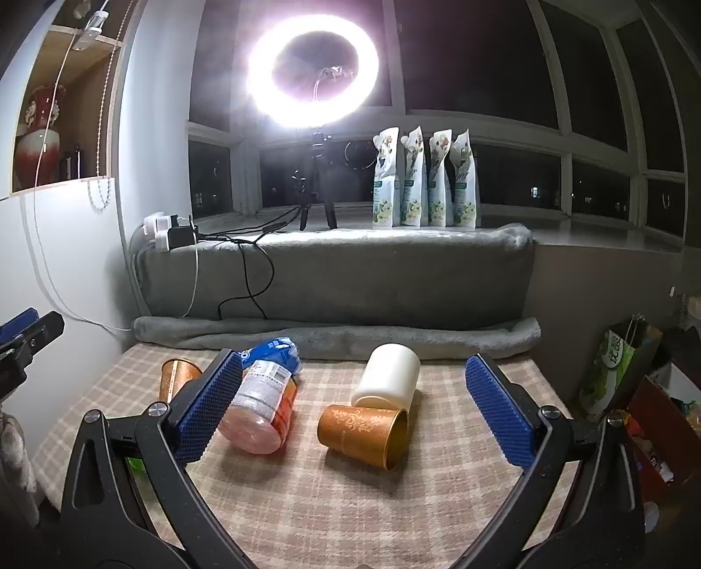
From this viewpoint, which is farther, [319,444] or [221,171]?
[221,171]

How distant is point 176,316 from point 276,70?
578 millimetres

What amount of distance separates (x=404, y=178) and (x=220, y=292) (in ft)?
1.488

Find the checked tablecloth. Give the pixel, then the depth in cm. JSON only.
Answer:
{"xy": [333, 504], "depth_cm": 19.6}

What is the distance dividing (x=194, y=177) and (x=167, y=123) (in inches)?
11.22

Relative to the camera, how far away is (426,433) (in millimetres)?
280

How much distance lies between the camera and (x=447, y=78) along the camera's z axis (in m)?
0.934

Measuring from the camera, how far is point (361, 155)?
3.660ft

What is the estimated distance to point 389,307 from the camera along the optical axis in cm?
45.6

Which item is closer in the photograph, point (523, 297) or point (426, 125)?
point (523, 297)

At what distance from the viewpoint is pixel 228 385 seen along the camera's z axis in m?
0.096

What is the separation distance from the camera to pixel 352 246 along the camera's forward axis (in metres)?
0.432

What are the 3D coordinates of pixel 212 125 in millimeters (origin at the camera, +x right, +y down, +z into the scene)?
(-573, -626, 876)

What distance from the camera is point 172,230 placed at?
0.468m

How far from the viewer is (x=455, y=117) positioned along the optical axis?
986mm

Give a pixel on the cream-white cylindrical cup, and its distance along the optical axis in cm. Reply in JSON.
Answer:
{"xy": [388, 377], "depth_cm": 29.8}

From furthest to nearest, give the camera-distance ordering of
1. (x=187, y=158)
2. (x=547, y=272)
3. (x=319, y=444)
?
(x=187, y=158)
(x=547, y=272)
(x=319, y=444)

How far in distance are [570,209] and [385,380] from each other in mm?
1363

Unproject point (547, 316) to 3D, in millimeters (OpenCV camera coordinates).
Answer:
(387, 77, 431)
